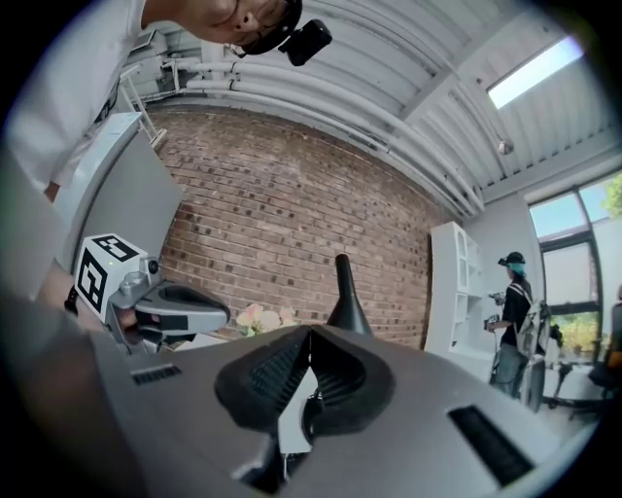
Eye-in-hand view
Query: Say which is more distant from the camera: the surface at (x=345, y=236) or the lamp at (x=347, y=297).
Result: The surface at (x=345, y=236).
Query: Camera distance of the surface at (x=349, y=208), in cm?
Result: Its depth is about 110.2cm.
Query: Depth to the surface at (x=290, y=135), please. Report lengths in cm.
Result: That's 108.8cm.
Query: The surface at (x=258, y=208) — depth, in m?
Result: About 0.880m from the camera.
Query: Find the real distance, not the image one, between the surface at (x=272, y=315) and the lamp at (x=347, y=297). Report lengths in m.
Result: 0.229m
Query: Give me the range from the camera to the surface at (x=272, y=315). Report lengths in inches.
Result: I'd say 16.3in.
